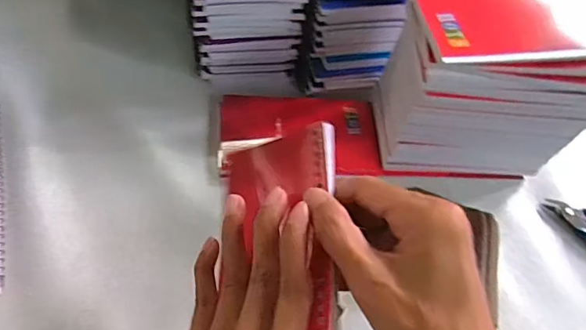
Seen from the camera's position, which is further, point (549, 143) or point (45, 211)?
point (549, 143)

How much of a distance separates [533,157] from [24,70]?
44.6cm

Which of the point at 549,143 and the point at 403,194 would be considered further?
the point at 549,143

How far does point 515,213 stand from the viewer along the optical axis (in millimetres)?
444

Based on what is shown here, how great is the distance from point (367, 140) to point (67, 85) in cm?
27.6

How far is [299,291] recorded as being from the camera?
249mm

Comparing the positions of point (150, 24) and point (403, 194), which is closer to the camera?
point (403, 194)

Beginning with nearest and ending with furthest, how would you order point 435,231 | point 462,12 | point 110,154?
point 435,231 → point 462,12 → point 110,154

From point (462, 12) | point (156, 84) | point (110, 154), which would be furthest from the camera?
point (156, 84)

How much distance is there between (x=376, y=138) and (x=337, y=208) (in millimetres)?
204

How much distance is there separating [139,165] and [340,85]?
0.191 m

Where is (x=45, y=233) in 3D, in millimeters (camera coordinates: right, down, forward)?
(-185, 52, 359)

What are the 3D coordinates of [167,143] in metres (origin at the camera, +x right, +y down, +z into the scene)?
(-0.109, -0.019, 0.425)

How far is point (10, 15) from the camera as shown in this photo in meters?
0.464

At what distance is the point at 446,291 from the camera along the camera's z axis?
0.225m

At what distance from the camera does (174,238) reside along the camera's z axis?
38.1cm

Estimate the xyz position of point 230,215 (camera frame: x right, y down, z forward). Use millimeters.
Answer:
(-36, 28, 283)

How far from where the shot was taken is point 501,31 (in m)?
0.346

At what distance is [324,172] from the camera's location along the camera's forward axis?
27.9 cm

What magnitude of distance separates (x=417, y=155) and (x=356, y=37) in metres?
0.113

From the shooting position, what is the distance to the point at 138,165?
1.343 ft

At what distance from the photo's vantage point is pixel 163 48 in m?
0.475

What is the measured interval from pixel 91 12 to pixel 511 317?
1.514 ft
